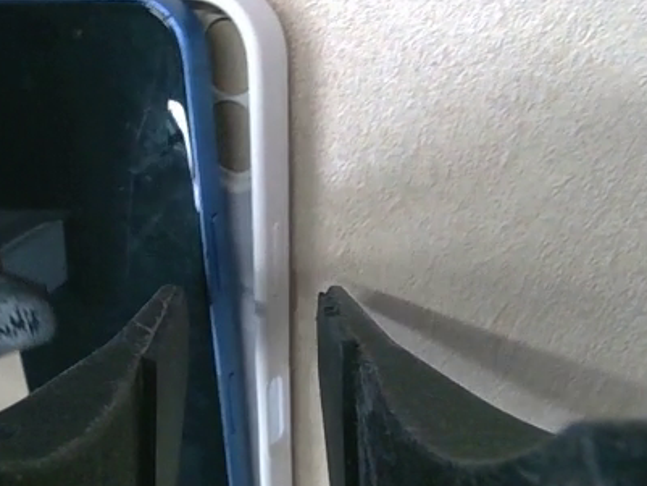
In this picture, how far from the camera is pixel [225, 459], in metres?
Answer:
0.170 m
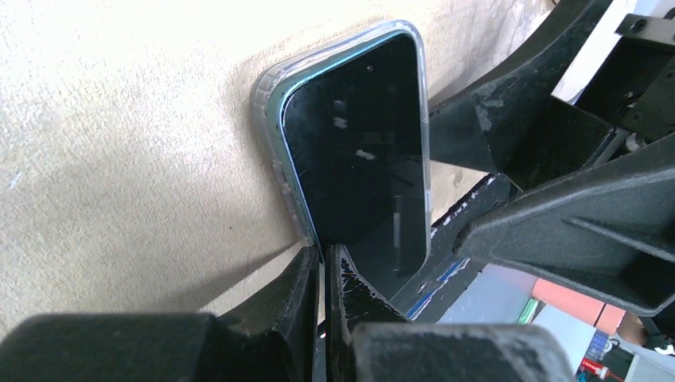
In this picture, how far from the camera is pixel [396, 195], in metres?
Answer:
0.163 m
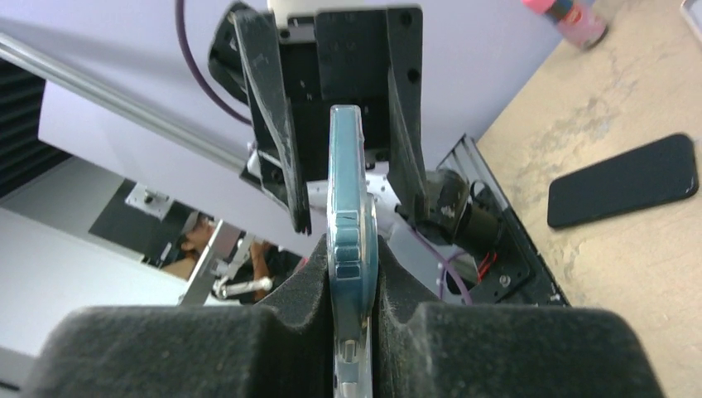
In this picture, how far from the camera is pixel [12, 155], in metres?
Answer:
2.949 m
